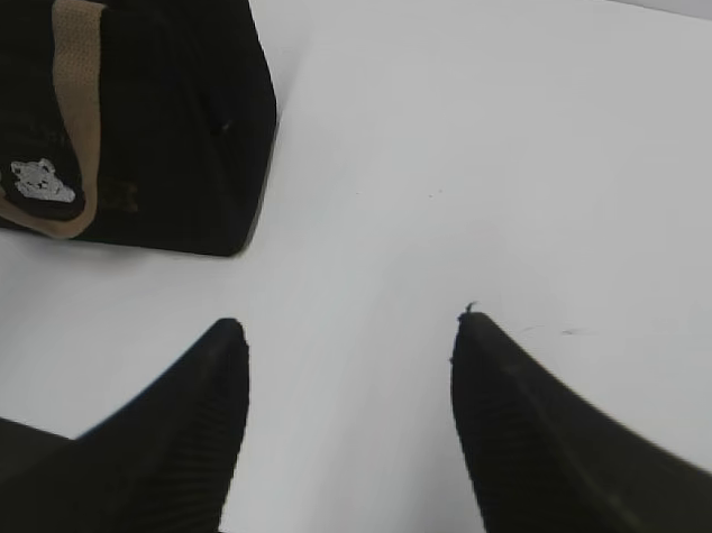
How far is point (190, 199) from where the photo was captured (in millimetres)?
399

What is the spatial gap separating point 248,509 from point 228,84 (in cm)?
29.1

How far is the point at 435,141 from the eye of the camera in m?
0.504

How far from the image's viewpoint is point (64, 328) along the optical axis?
1.399ft

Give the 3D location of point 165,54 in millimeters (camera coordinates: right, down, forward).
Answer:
(-107, -119, 308)

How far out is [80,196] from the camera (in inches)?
15.02

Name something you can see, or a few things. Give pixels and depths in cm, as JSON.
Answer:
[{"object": "black bag", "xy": [165, 120], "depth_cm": 33.9}]

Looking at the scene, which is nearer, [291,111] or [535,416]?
[535,416]

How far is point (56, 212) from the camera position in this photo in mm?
397

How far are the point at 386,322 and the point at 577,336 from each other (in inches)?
5.83

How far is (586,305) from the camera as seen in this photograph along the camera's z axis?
44.1 centimetres

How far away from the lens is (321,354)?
0.422 metres

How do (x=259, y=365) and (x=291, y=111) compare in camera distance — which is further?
(x=291, y=111)

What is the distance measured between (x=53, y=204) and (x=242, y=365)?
348 mm

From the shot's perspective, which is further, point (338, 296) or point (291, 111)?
point (291, 111)

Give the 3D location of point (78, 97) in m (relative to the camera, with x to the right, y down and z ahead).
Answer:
(-0.161, -0.098, 0.319)

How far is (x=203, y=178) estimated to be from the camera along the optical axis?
382mm

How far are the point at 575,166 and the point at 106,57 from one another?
0.387 metres
